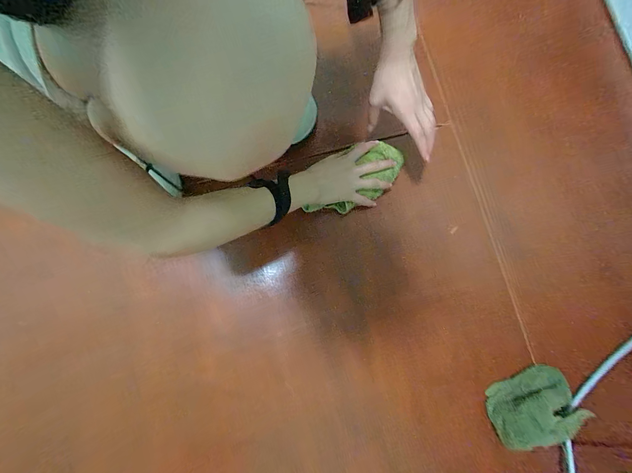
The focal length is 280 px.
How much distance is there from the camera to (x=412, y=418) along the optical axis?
0.47 metres

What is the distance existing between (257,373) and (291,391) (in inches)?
2.54

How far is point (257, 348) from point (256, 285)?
10.6 cm

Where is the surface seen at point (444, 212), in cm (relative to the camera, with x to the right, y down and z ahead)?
(24.2, -4.6, 52.6)

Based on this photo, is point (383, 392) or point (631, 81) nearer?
point (383, 392)

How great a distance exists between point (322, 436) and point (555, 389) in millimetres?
370

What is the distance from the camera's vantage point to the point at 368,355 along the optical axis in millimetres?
479

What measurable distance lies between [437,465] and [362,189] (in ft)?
1.54

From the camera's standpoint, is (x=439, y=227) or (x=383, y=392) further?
(x=439, y=227)

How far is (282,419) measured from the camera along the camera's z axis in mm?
474

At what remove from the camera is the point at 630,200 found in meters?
0.53

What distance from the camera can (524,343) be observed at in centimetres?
48.3

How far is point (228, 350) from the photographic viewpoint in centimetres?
47.7

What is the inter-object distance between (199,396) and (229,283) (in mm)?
189

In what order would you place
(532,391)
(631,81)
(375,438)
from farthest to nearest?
(631,81) → (375,438) → (532,391)

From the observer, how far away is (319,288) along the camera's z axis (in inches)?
19.57

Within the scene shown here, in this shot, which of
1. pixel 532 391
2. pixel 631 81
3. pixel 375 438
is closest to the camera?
pixel 532 391

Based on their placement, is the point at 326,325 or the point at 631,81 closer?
the point at 326,325

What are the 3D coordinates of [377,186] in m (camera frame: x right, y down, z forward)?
(0.108, -0.089, 0.491)

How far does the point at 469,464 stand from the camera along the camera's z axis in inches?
17.42

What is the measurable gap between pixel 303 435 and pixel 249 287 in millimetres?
268

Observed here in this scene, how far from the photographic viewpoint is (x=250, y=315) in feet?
1.60

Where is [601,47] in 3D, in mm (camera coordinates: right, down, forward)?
(604, -400, 590)
